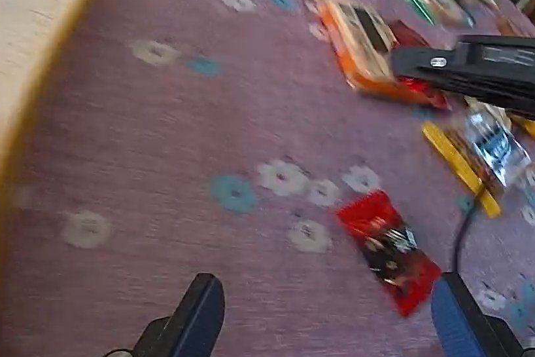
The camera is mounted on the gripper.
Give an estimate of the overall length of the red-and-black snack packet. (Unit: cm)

It measures roughly 6.6 cm.

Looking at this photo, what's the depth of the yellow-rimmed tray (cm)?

The yellow-rimmed tray sits about 12.7 cm away.

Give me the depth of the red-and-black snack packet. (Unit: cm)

About 20.4 cm from the camera.

